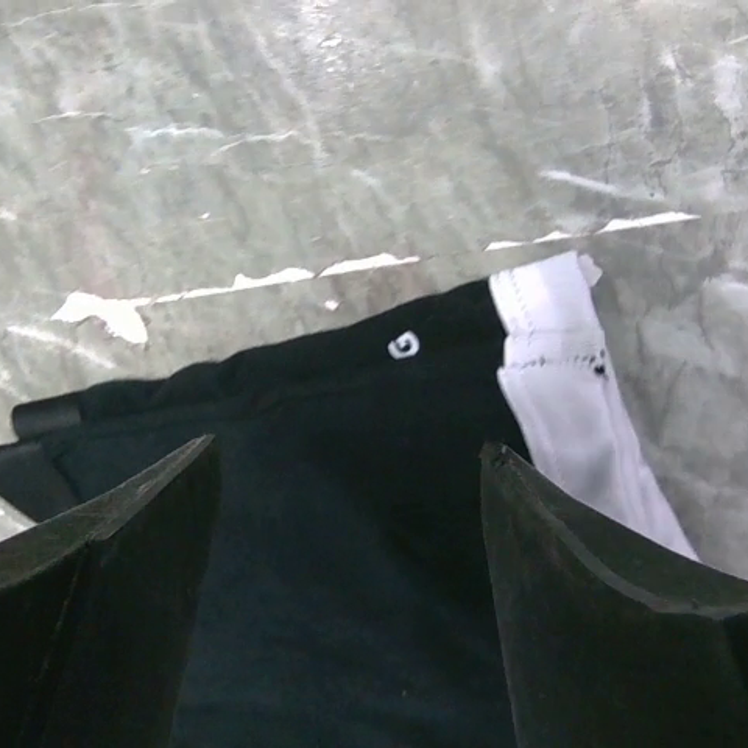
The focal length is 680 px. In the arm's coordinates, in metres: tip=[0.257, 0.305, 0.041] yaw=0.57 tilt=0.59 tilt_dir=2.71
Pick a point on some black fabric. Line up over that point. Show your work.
Black fabric: pixel (343, 647)
Where the gripper would land: (376, 418)
Offset right in the image ~ -0.012 m
Offset up in the image ~ -0.079 m
Image right, in the arm's axes = (cos(yaw), sin(yaw)) = (cos(0.57), sin(0.57)) = (0.842, 0.540)
Image up, in the arm's axes = (-sin(yaw), cos(yaw)) = (-0.540, 0.842)
Move = offset right * image right + offset up * image up = -0.012 * (0.842, 0.540) + (-0.079) * (-0.540, 0.842) = (0.033, -0.073) m
Target = tip + move = (0.257, 0.305) + (0.033, -0.073) = (0.290, 0.232) m
Length of the move = sqrt(0.033**2 + (-0.073)**2) = 0.080 m
Lined up to begin with (within 0.02 m)? 0.080 >= 0.02, so no
